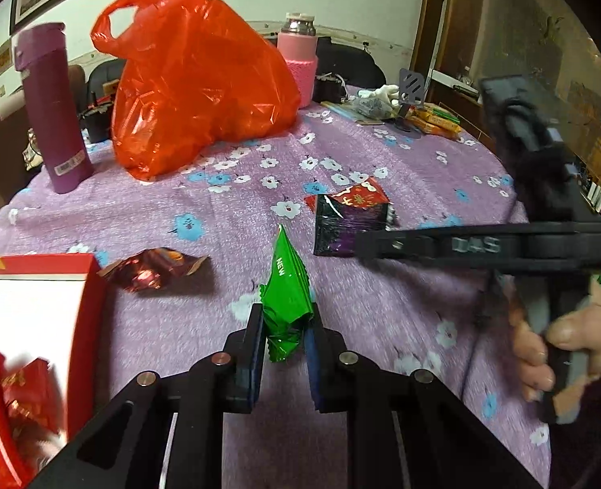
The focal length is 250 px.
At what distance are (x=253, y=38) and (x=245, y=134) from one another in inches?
5.37

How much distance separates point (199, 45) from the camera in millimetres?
175

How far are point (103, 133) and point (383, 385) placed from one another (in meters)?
0.452

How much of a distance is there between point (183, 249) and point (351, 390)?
15.1 centimetres

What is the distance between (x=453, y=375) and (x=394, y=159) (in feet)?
0.790

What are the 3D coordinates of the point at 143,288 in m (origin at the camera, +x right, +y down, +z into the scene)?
(-0.097, 0.027, 0.130)

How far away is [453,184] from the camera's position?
302 mm

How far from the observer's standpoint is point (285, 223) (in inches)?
7.93

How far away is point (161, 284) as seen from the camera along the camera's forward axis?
0.431 feet

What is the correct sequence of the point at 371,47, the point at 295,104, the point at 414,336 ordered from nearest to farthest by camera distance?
the point at 414,336
the point at 295,104
the point at 371,47

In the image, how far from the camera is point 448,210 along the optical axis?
0.823 feet

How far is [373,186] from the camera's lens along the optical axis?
0.217 meters

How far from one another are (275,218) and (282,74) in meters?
0.214

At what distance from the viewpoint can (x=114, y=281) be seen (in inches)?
4.78

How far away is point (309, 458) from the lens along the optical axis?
0.303 feet

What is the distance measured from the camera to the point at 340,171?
264 mm

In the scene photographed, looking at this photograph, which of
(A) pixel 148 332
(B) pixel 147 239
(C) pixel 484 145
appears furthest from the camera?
(C) pixel 484 145

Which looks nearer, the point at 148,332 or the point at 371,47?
the point at 148,332

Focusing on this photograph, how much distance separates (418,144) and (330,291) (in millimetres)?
355

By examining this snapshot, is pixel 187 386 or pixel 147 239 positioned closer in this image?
pixel 187 386

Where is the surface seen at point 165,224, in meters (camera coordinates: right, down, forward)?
(-0.109, -0.017, 0.181)

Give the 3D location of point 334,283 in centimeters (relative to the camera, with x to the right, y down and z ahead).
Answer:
(2.4, 2.7, 17.0)
